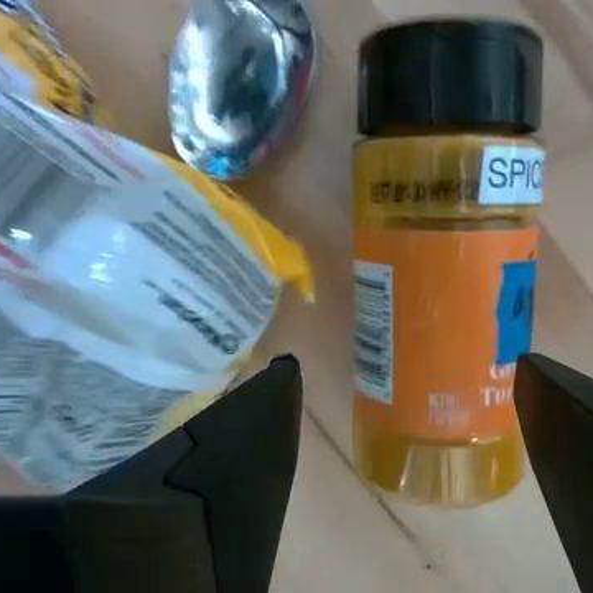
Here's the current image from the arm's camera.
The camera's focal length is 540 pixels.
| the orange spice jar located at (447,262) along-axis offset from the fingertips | 0.016 metres |
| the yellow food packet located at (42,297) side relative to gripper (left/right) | left |
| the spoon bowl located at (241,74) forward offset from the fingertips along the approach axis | 0.052 metres |
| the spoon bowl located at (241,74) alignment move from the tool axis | left: 0.043 metres / up: 0.059 metres |
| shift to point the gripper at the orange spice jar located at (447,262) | right: 0.006 metres / up: 0.021 metres |
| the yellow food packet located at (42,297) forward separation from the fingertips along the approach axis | 0.017 metres |
